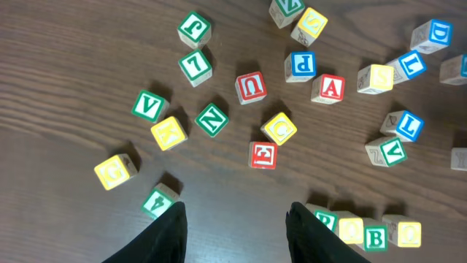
Question: What's the camera depth reading for the red-edged block at pixel 250,86?
A) 0.130 m B) 0.281 m
Answer: B) 0.281 m

Question: How far does the cube at pixel 432,36 lie from the point of view of this shot?
A) 0.301 m B) 0.193 m C) 0.124 m D) 0.470 m
Answer: A) 0.301 m

Question: For the cube at pixel 432,36, what's the left/right correction for the gripper?
A) 0.253 m to the left B) 0.253 m to the right
Answer: B) 0.253 m to the right

Question: Does the wooden block at pixel 115,170 sit on the left-hand side of the gripper in this picture?
A) No B) Yes
Answer: B) Yes

Question: Based on the wrist camera, what up or down move of the end effector aligns it with the cube at pixel 432,36?
A) 0.050 m up B) 0.050 m down
Answer: A) 0.050 m up

Question: Sideways distance, fingertips to the red-edged block at pixel 250,86? Report lengths in m.
Answer: 0.018 m to the right

